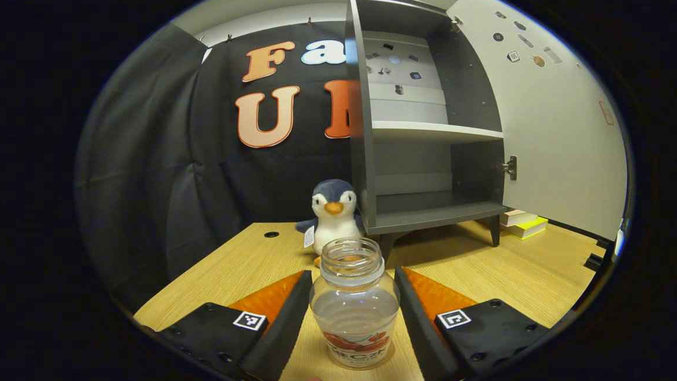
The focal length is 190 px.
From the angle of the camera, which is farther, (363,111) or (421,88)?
(421,88)

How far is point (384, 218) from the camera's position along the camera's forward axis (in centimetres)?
36.7

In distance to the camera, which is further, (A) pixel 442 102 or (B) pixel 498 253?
(A) pixel 442 102

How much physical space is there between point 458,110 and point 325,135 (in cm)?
52.1

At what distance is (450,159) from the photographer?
56.9 cm

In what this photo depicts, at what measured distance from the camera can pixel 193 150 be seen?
0.68 metres

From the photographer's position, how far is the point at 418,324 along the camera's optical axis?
2.70 inches

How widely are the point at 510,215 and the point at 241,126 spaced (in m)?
1.09

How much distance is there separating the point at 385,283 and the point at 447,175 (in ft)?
1.96

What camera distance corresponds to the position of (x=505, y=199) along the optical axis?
316mm

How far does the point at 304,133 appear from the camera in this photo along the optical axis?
726 millimetres

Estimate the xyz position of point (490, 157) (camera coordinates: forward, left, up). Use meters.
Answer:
(0.367, -0.401, 0.100)

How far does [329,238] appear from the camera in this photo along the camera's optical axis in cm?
40.6

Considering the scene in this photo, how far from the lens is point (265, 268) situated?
408 mm

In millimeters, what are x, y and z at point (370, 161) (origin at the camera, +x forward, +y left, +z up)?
(306, -53, 56)

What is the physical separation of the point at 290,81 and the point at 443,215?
0.85 meters

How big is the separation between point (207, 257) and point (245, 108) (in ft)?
2.36

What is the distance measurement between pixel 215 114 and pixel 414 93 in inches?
35.65

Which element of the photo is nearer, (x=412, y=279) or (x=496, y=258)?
(x=412, y=279)

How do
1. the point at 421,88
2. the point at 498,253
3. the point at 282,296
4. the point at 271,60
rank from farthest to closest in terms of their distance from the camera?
the point at 271,60
the point at 421,88
the point at 498,253
the point at 282,296

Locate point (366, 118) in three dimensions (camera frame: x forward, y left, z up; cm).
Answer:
(28.7, -4.5, 13.7)

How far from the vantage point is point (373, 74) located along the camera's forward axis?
21.43 inches

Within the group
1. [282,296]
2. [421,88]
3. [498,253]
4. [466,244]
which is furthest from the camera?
[421,88]
